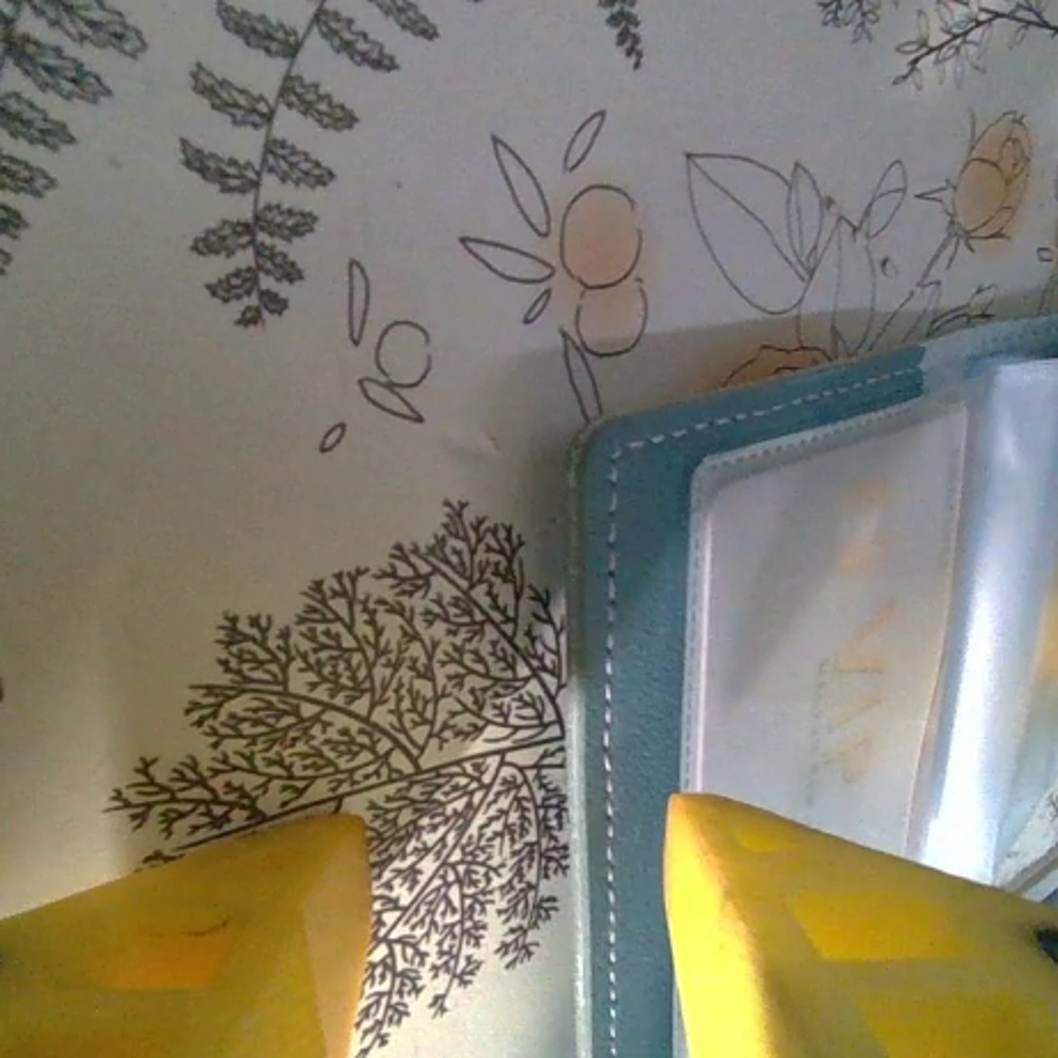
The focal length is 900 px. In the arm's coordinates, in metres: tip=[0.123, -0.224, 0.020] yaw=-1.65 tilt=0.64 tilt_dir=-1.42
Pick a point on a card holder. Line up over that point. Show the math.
Card holder: at (781, 540)
Going straight down, the gripper lands at: (469, 806)
Gap right in the picture ≈ 0.037 m
Gap up in the picture ≈ 0.027 m
Picture right, in the arm's axes = (cos(yaw), sin(yaw)) = (cos(-1.65), sin(-1.65)) = (-0.079, -0.997)
Picture up, in the arm's axes = (-sin(yaw), cos(yaw)) = (0.997, -0.079)
Move = gap right × picture right + gap up × picture up = 0.037 × (-0.079, -0.997) + 0.027 × (0.997, -0.079) = (0.024, -0.039) m
New position = tip + move = (0.123, -0.224) + (0.024, -0.039) = (0.147, -0.263) m
Length of the move = √(0.024² + (-0.039)²) = 0.046 m
Lined up already (within 0.02 m)? 0.046 ≥ 0.02, so no
